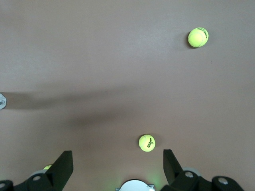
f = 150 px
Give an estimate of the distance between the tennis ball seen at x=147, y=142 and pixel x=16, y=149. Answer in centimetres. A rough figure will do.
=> 60
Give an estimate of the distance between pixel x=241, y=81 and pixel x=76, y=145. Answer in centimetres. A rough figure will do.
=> 75
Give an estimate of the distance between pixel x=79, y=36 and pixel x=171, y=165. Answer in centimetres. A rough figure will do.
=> 59
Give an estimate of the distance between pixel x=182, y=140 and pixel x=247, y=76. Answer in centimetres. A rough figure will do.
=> 37
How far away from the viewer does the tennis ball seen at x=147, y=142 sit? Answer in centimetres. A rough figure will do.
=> 62
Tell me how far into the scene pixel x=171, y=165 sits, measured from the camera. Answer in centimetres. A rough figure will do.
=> 12
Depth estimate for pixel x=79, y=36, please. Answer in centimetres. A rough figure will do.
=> 59
